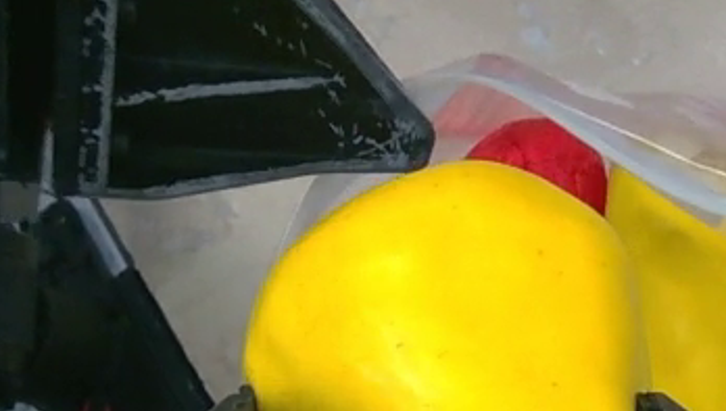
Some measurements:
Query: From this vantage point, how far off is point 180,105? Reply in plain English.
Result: It's roughly 19.4 cm from the lens.
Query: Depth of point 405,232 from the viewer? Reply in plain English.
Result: I'd estimate 13.9 cm.
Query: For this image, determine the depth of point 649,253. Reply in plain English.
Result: Estimated at 30.6 cm.
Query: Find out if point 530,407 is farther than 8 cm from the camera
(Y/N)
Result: Y
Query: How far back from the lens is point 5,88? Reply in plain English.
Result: Close to 16.1 cm.
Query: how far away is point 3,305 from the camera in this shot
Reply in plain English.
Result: Approximately 41.9 cm.
